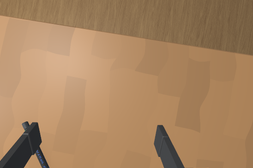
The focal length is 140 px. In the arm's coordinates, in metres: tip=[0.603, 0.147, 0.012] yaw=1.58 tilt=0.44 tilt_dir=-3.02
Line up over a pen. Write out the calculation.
Pen: pixel (41, 158)
Where the gripper would land: (106, 118)
Offset right in the picture ≈ -0.089 m
Offset up in the picture ≈ -0.059 m
Picture right, in the arm's axes = (cos(yaw), sin(yaw)) = (cos(1.58), sin(1.58)) = (-0.009, 1.000)
Picture up, in the arm's axes = (-sin(yaw), cos(yaw)) = (-1.000, -0.009)
Move = offset right × picture right + offset up × picture up = -0.089 × (-0.009, 1.000) + (-0.059) × (-1.000, -0.009) = (0.060, -0.088) m
Target = tip + move = (0.603, 0.147) + (0.060, -0.088) = (0.663, 0.059) m
Length of the move = √(0.060² + (-0.088)²) = 0.107 m
Lined up before moving (within 0.02 m)? 0.107 ≥ 0.02, so no
